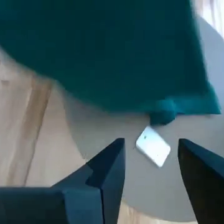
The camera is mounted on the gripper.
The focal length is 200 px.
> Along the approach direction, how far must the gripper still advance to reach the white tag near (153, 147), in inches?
6.0 in
